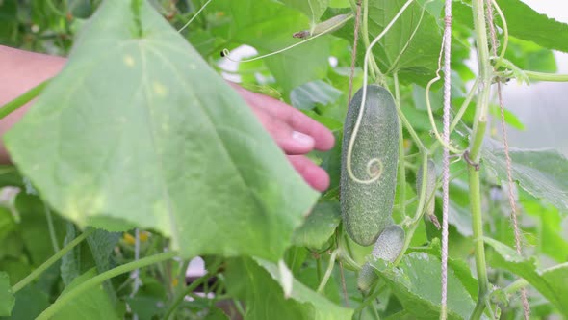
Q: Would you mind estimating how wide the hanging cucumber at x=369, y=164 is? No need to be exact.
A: 0.04 m
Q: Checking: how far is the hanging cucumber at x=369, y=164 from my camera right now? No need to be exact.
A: 0.76 m
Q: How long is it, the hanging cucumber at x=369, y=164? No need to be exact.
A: 0.12 m
